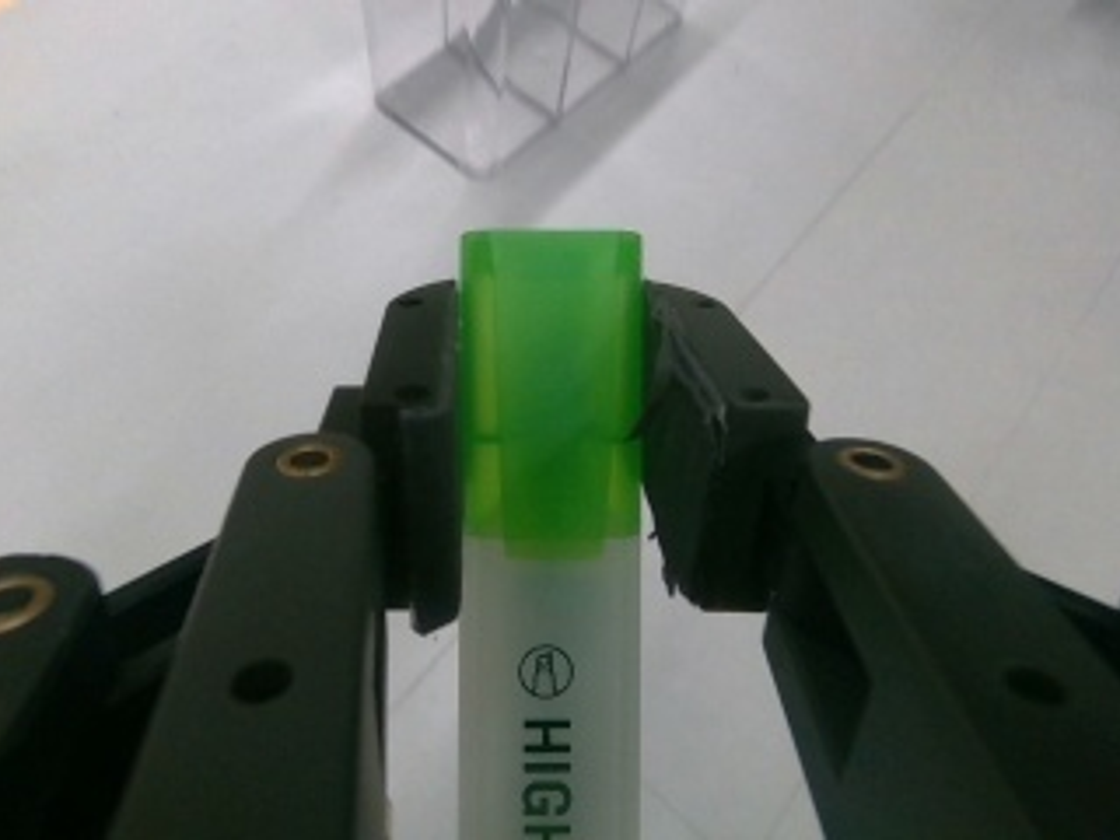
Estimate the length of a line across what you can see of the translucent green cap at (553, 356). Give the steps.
Physical size ~ 4.4 cm
Endpoints: (553, 232), (553, 558)
Size in pixels = 558 - 232 = 326 px
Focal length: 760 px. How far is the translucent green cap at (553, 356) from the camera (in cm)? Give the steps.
Distance from the camera = focal length * physical size / size in pixels = 760 * 4.4 / 326 = 10.3 cm
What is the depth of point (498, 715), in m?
0.11
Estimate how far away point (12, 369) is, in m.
0.24
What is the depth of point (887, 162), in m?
0.28
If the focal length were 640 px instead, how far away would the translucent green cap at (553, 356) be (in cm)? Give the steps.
Distance from the camera = focal length * physical size / size in pixels = 640 * 4.4 / 326 = 8.6 cm
